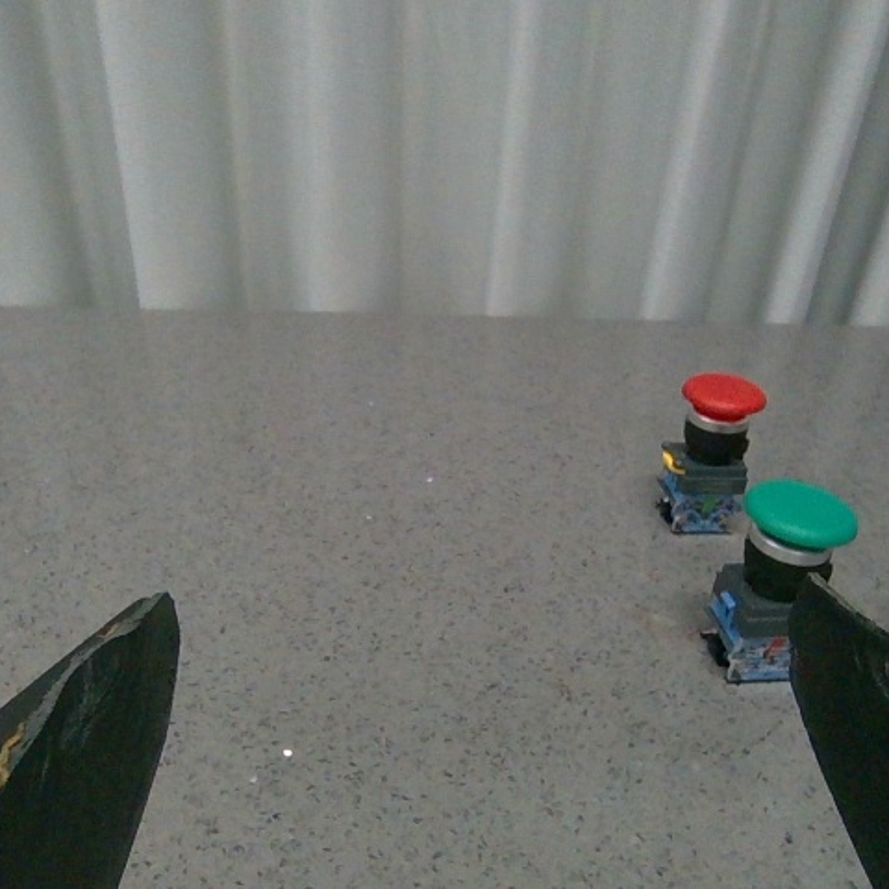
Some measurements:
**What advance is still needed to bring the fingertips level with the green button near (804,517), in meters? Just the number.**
0.135

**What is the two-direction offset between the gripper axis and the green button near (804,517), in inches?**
right by 5.2, down by 3.1

